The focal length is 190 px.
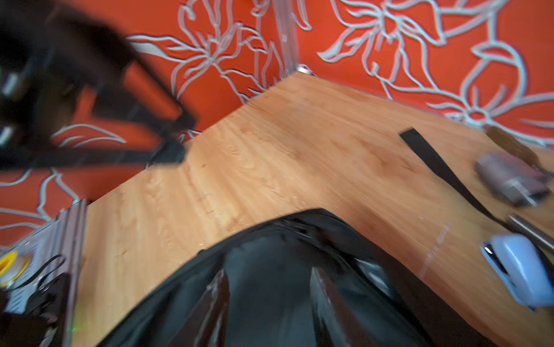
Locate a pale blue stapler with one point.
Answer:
(527,270)

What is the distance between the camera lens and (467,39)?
1.028ft

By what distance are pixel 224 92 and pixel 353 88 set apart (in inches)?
14.91

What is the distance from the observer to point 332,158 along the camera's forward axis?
37.8cm

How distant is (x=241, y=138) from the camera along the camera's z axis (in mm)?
501

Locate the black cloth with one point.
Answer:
(285, 255)

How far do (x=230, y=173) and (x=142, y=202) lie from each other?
217 mm

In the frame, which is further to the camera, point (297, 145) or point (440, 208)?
point (297, 145)

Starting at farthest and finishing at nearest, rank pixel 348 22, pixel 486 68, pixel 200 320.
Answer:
pixel 348 22, pixel 486 68, pixel 200 320

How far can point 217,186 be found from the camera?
1.362 feet

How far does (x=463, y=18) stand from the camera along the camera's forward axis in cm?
30.4

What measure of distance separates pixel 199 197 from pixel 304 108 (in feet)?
1.087

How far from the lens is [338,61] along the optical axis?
0.535m

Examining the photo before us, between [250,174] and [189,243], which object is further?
[250,174]

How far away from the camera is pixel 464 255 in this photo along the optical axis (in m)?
0.232

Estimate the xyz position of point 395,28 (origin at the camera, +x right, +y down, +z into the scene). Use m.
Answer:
(0.247, -0.259, 0.385)

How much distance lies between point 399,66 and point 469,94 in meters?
0.133

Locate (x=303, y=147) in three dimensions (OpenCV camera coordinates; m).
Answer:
(0.068, -0.041, 0.419)

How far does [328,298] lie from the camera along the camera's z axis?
0.072 metres
